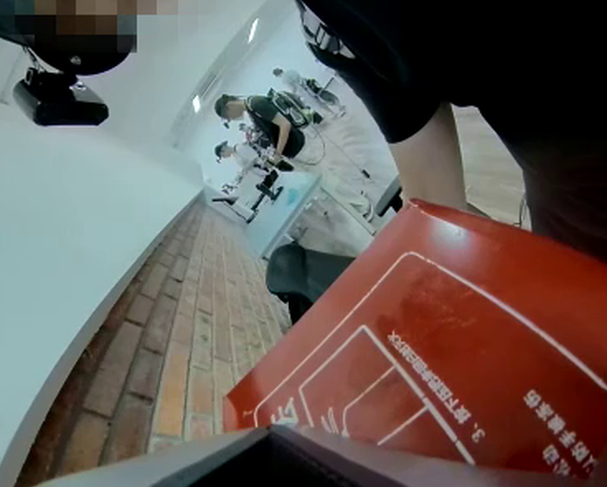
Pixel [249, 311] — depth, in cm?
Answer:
About 92.1 cm from the camera.
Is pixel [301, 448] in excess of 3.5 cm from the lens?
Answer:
yes
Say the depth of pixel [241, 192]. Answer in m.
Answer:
I'd say 3.181 m.
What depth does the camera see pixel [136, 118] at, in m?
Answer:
Its depth is about 2.455 m.
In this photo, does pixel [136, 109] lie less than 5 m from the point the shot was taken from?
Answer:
yes
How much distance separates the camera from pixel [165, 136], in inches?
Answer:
Maybe 108.9 in.
